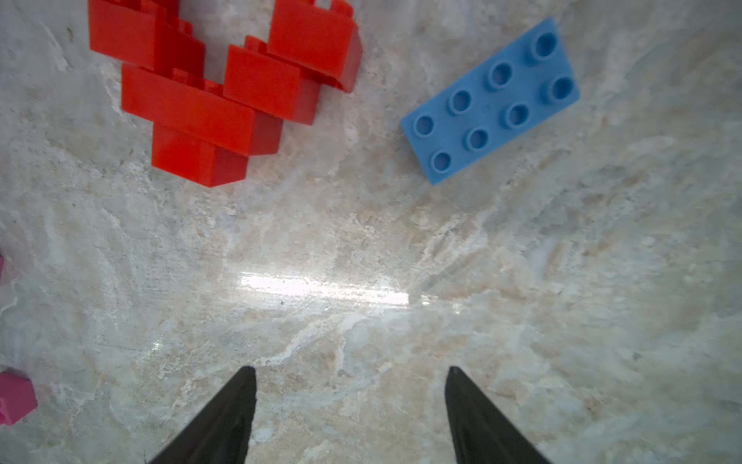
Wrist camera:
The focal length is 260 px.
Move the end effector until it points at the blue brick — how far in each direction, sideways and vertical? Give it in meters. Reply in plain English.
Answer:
Shift it 0.054m right and 0.085m up.
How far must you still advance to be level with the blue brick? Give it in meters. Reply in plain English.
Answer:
Close to 0.057m.
